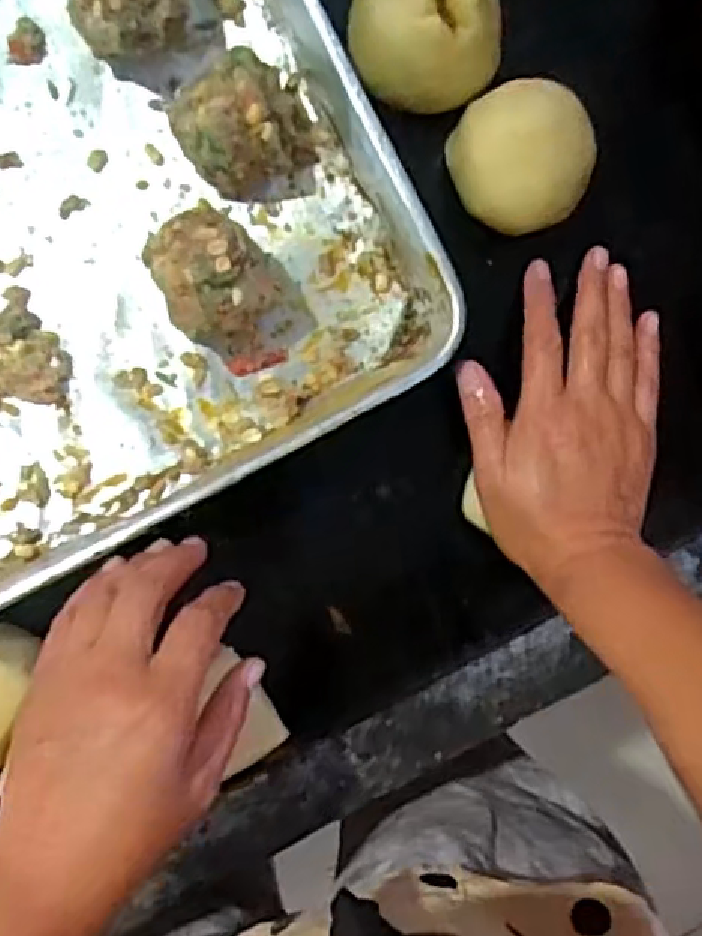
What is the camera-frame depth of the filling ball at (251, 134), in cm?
43.8
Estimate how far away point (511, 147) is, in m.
0.43
